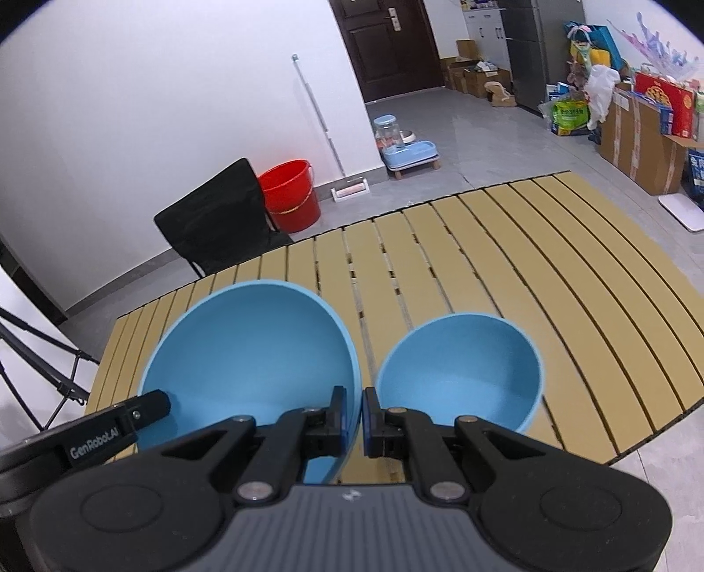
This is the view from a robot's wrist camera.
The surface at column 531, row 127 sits 1.82 m from the camera.
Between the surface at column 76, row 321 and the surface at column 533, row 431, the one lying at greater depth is the surface at column 76, row 321.
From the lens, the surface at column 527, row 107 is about 2.08 m away.
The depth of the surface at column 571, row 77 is 1.43 m.
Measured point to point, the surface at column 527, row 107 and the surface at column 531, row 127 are 0.52 m apart.
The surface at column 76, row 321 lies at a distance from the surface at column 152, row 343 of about 2.47 m.
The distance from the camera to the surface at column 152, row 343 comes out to 0.58 m.
